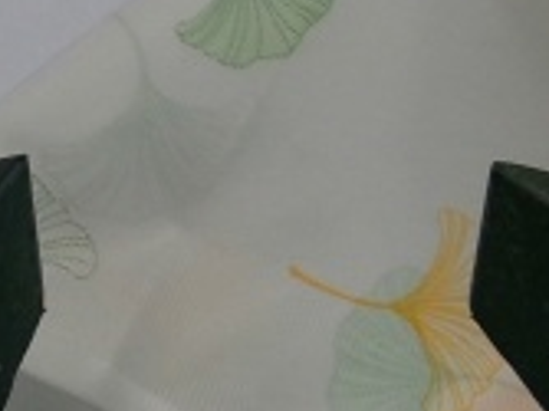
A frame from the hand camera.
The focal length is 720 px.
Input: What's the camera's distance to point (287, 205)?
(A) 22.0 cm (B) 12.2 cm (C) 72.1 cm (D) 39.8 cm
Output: A
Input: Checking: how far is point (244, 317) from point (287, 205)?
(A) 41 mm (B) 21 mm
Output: A
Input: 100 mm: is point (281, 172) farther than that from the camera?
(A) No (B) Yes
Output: B
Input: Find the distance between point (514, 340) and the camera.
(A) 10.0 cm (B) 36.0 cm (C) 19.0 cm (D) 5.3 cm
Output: A
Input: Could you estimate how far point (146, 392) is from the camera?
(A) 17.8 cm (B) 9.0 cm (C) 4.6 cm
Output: A
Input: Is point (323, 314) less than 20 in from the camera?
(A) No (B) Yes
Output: B
